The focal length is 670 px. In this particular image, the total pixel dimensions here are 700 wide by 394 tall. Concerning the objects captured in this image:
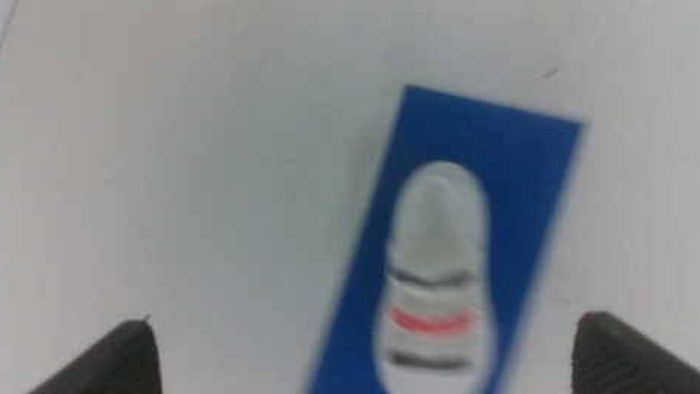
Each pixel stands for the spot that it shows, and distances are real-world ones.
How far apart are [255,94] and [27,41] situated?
0.547ft

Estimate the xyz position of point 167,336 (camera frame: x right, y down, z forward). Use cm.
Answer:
(-10.8, 8.3, 40.0)

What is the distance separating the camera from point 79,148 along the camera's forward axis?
16.93 inches

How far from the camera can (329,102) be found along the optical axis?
0.396m

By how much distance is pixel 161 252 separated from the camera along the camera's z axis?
0.408m

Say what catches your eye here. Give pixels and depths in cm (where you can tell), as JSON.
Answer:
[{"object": "shoe", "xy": [435, 294]}, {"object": "mat", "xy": [538, 182], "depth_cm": 35.4}]

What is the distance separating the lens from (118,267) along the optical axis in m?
0.413

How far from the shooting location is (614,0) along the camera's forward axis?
36.5 cm

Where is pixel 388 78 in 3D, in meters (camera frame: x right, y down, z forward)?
(0.022, -0.068, 0.389)

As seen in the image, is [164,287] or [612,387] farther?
[164,287]

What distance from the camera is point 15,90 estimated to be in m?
0.446

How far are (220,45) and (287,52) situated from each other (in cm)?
4.4

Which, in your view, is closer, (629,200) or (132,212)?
(629,200)

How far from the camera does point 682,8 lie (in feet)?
1.164

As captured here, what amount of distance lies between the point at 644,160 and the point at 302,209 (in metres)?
0.185

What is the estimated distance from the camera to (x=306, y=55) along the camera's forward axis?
404 mm

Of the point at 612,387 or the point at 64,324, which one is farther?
the point at 64,324

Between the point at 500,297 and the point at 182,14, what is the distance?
0.260 metres
